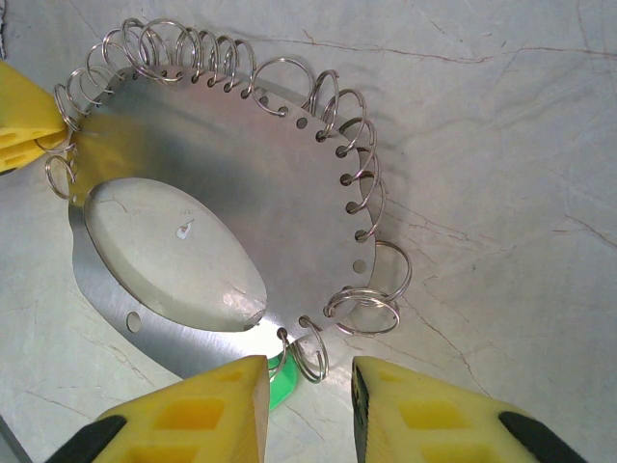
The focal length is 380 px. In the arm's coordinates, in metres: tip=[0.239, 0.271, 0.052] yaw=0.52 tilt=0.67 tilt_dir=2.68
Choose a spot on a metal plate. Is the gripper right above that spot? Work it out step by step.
Metal plate: at (260, 171)
Spot straight below the gripper: (357, 343)
Offset right in the image: about -0.034 m
Offset up in the image: about 0.062 m
Image right, in the arm's axes = (cos(yaw), sin(yaw)) = (cos(0.52), sin(0.52)) = (0.868, 0.497)
Image up, in the arm's axes = (-sin(yaw), cos(yaw)) = (-0.497, 0.868)
Move = offset right * image right + offset up * image up = -0.034 * (0.868, 0.497) + 0.062 * (-0.497, 0.868) = (-0.060, 0.037) m
Target = tip + move = (0.239, 0.271) + (-0.060, 0.037) = (0.179, 0.308) m
Length of the move = sqrt((-0.060)^2 + 0.037^2) = 0.070 m
Lined up (within 0.02 m)? 0.070 >= 0.02, so no
